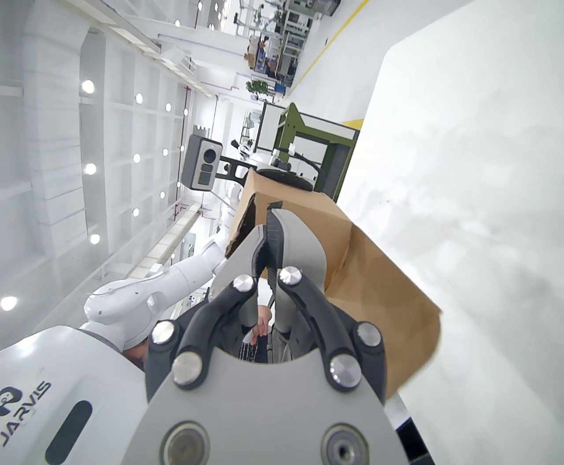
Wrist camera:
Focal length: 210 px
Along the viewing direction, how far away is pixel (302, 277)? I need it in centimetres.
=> 8.8 centimeters.
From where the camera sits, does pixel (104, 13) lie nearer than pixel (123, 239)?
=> Yes.
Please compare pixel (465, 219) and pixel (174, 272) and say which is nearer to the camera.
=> Pixel (465, 219).
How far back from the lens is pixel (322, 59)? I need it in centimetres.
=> 297.8 centimeters.
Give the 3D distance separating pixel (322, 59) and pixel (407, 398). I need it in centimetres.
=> 383.7 centimeters.
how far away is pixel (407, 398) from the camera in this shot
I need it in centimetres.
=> 29.4 centimeters.
